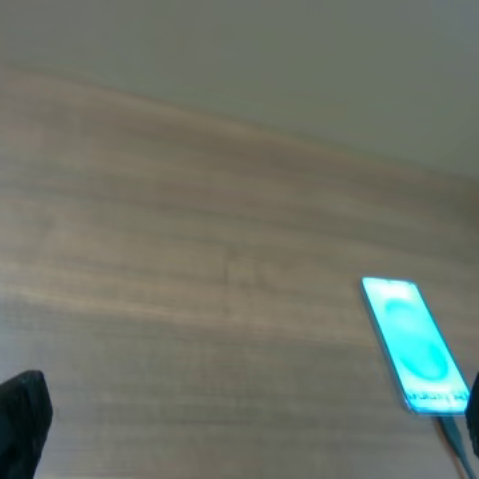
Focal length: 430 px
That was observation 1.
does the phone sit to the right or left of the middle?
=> right
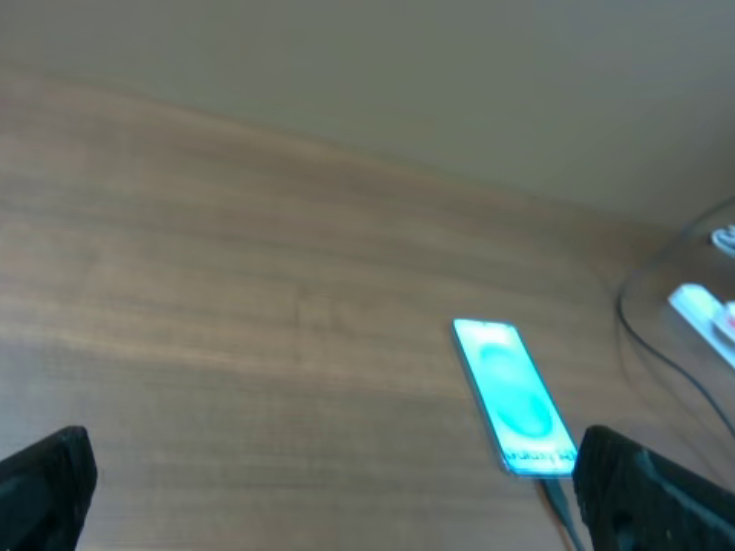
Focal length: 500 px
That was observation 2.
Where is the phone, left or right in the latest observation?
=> right
